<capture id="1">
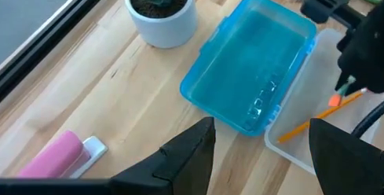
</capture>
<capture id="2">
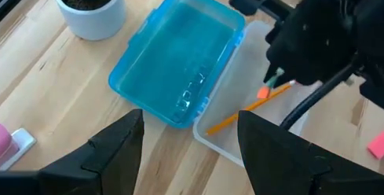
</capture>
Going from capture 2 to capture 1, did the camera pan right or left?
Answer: Left.
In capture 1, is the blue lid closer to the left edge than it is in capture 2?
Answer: No.
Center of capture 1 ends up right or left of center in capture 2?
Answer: Left.
